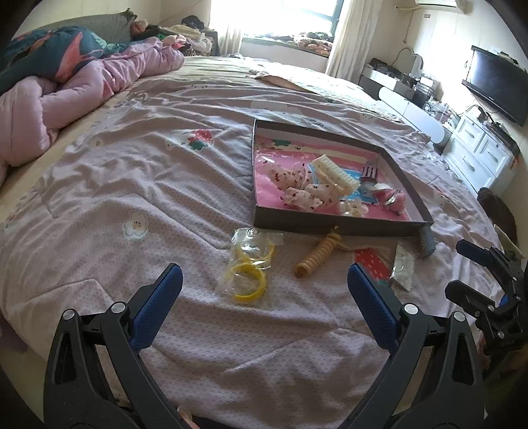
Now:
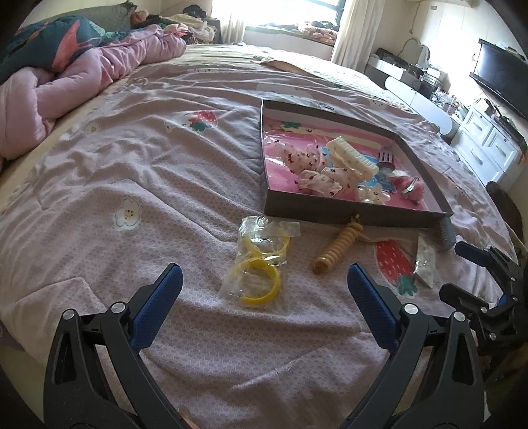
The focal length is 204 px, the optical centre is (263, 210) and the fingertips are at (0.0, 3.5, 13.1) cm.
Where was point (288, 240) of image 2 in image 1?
[273, 248]
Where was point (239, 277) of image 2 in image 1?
[231, 278]
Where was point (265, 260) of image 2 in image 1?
[253, 265]
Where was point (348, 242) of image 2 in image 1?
[327, 250]
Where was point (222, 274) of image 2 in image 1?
[218, 276]
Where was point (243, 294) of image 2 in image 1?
[235, 292]
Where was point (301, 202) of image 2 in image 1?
[286, 216]
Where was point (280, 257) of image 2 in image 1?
[266, 262]
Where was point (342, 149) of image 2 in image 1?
[325, 167]
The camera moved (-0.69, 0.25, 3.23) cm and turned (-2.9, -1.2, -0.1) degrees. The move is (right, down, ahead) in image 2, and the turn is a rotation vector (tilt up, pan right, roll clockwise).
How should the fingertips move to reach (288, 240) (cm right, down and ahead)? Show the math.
Match in image 1: (273, 248)
Lens distortion: small
Corrected for the turn = (273, 248) rotated by (2.9, 1.2, 0.1) degrees = (277, 237)
Parallax in x = 277 - 288 = -11 px
Pixels from centre = 277 - 263 = 14 px
Depth = (focal length * move right - pixels from centre * move ahead) / parallax = (204 * (-0.69) - 14 * 3.23) / (-11) = (-140.76 - 45.22) / (-11) = -185.98 / (-11) = 16.9 cm
Right of the camera = (x - centre x) * depth / focal length = (288 - 263) * 16.9 / 204 = 2.1 cm
Down from the camera = (y - centre y) * depth / focal length = (240 - 210) * 16.9 / 204 = 2.5 cm
Offset = (right, down, depth) - fingertips = (2.1, 2.5, 16.9) - (0.0, 3.5, 13.1) = (2.1, -1.0, 3.8) cm
Between the fingers? no
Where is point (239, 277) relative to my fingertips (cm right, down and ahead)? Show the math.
Match in image 1: (231, 278)
Lens distortion: too large to triangulate
Depth by eye: about 14.2 cm
Right of the camera: about -1.7 cm
Down from the camera: about 4.9 cm
Offset = (right, down, depth) - fingertips = (-1.7, 4.9, 14.2) - (0.0, 3.5, 13.1) = (-1.7, 1.4, 1.1) cm
Between the fingers? maybe
